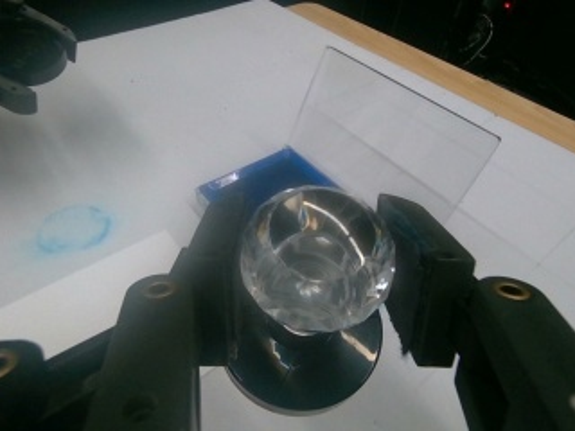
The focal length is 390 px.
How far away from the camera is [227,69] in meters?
0.44

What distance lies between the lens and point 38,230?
266 mm

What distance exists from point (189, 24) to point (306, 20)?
16.1 centimetres

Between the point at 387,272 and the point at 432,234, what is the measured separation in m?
0.01

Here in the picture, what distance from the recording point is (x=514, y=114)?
17.20 inches

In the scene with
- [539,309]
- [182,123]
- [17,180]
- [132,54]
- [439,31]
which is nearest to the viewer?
[539,309]

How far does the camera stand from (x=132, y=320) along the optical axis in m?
0.06

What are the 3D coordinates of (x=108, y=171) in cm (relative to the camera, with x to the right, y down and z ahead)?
(-14.5, -3.6, 31.2)

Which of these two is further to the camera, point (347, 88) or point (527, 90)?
point (527, 90)

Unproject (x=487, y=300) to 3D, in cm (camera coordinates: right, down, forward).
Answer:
(3.4, 1.4, 6.6)

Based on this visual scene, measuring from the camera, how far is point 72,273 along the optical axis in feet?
0.80

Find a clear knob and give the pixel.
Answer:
(317, 257)

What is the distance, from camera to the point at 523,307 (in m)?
0.06

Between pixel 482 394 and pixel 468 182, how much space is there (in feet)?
0.64

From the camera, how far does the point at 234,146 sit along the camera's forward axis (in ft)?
1.12

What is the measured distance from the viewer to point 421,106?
0.24 meters

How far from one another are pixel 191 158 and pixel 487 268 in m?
0.24

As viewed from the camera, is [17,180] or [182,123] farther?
[182,123]
